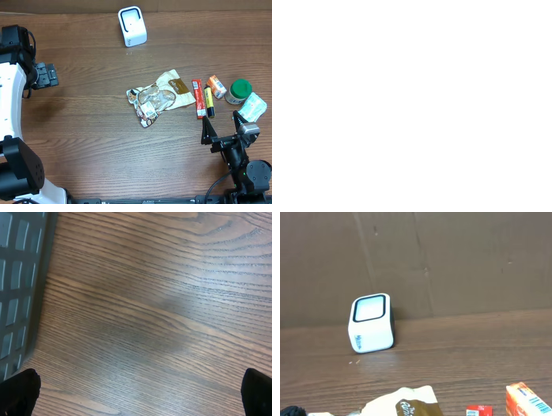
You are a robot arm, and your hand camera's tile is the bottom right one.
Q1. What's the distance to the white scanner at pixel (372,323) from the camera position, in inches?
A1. 20.8 inches

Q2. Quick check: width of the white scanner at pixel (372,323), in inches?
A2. 3.7 inches

